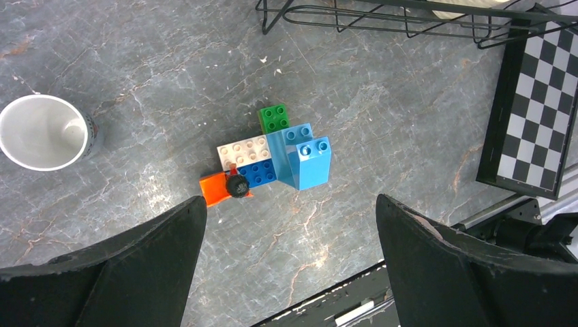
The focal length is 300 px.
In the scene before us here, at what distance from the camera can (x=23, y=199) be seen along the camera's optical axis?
332 mm

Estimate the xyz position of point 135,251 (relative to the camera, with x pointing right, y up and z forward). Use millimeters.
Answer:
(-44, -25, 82)

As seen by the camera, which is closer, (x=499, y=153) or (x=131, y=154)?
(x=131, y=154)

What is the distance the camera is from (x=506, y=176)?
1.632ft

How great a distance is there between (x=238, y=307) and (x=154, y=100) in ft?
0.987

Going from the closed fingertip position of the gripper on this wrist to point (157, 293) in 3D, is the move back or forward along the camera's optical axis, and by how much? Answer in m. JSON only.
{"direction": "back", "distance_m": 0.054}

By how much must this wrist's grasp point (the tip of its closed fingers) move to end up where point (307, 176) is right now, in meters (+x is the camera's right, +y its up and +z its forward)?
(0.015, 0.007, 0.135)

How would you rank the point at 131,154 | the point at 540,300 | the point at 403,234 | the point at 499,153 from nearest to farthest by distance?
the point at 540,300 → the point at 403,234 → the point at 131,154 → the point at 499,153

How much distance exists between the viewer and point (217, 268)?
401 millimetres

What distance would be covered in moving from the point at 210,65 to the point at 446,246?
0.370 m

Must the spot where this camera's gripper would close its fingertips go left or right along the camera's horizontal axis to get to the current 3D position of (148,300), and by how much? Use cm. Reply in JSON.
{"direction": "left", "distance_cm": 4.2}

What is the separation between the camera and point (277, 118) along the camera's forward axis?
373mm

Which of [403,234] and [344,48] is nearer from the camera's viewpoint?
[403,234]

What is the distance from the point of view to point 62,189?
34.2 centimetres

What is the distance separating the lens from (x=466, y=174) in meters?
0.519

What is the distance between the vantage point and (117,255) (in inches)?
3.02

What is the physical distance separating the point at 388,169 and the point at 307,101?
0.566 ft

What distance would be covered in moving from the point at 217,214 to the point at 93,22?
0.275 m

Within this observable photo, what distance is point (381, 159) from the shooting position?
0.466m

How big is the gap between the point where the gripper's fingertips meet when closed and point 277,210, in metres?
0.277

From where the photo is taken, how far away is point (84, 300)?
6.3 centimetres

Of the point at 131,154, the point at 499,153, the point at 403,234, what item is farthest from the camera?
the point at 499,153

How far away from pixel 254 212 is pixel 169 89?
0.643 feet

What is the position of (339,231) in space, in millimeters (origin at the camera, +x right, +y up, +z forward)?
(71, -103, 452)

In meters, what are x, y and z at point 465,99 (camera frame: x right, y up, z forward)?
(0.300, 0.114, 0.509)

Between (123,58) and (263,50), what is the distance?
17.4 cm

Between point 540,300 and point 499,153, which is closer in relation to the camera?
point 540,300
